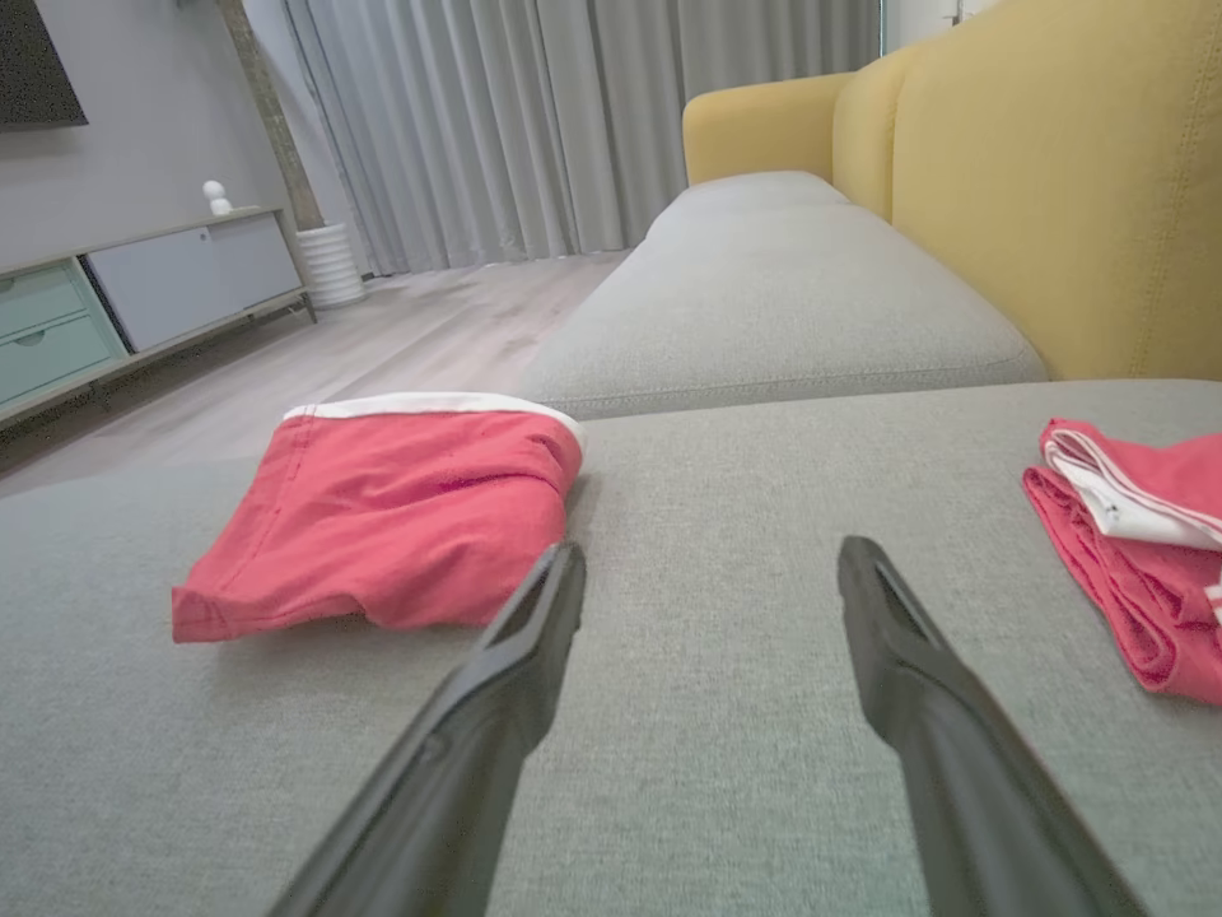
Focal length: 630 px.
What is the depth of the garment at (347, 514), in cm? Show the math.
Real size ≈ 14.8 cm
Edge pixels: (229, 521), (563, 503)
Size in the image = √((563 − 229)² + (521 − 503)²) = 334 px
Depth = focal length × real size ÷ size in the image = 630 × 14.8 ÷ 334 = 27.9 cm
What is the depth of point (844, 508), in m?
0.295
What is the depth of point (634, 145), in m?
3.281
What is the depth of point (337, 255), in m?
2.939
